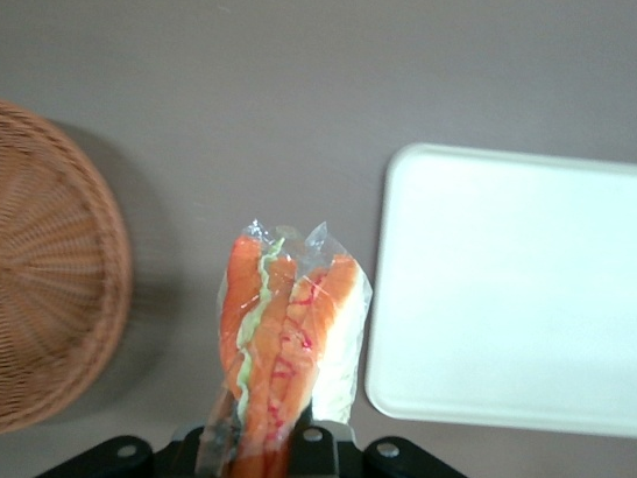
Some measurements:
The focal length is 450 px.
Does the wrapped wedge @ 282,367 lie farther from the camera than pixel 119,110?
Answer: no
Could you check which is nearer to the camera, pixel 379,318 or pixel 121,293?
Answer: pixel 121,293
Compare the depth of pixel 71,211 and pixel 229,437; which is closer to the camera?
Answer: pixel 229,437
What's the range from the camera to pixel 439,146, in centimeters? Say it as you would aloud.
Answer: forty-four centimetres
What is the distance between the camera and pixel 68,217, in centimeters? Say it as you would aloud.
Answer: forty-one centimetres
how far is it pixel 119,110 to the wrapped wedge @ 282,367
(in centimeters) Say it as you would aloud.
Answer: thirty-seven centimetres
